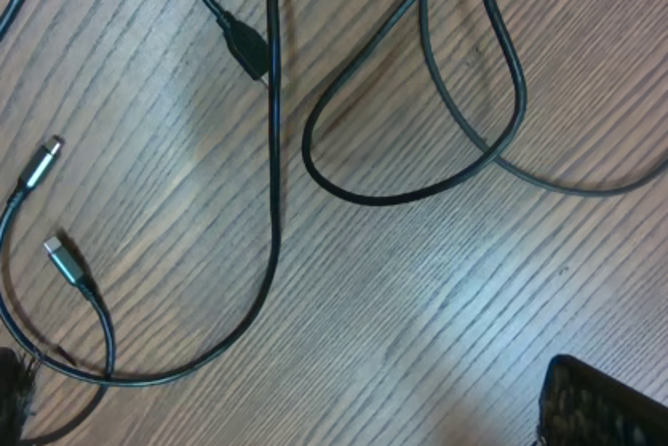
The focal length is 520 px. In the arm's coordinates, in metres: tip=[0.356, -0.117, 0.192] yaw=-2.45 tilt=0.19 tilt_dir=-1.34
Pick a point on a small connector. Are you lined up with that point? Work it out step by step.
Small connector: pixel (43, 159)
Where the gripper would land: (264, 159)
Error right in the image ≈ -0.117 m
Error up in the image ≈ 0.003 m
Image right, in the arm's axes = (cos(yaw), sin(yaw)) = (cos(-2.45), sin(-2.45)) = (-0.770, -0.638)
Image up, in the arm's axes = (-sin(yaw), cos(yaw)) = (0.638, -0.770)
Move = error right × image right + error up × image up = -0.117 × (-0.770, -0.638) + 0.003 × (0.638, -0.770) = (0.092, 0.072) m
New position = tip + move = (0.356, -0.117) + (0.092, 0.072) = (0.448, -0.045) m
Length of the move = √(0.092² + 0.072²) = 0.117 m
Lined up (within 0.02 m)? 0.117 ≥ 0.02, so no
